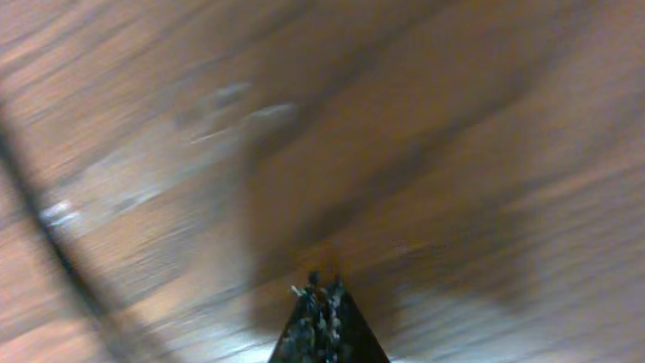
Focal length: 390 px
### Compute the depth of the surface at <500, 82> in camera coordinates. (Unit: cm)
About 8.7 cm.

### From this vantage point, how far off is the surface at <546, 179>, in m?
About 0.087 m.

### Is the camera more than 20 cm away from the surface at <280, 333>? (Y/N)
N.

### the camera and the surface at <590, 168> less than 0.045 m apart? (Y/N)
N.

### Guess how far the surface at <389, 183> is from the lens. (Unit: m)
About 0.093 m.

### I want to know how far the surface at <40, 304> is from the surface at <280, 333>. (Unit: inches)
About 2.9 in.

